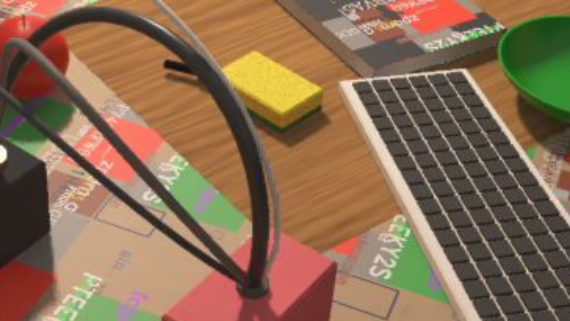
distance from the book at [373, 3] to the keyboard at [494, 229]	34.2 centimeters
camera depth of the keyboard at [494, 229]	90.3 centimeters
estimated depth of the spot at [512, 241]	89.4 centimeters
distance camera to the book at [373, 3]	115.5 centimeters
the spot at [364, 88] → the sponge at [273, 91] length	9.0 centimeters
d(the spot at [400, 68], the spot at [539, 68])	14.1 centimeters
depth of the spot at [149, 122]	100.3 centimeters
